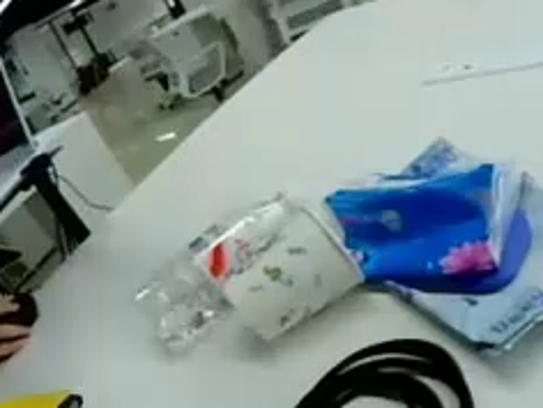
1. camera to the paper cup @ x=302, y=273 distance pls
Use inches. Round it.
12 in
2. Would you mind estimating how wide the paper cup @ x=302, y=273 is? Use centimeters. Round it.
6 cm
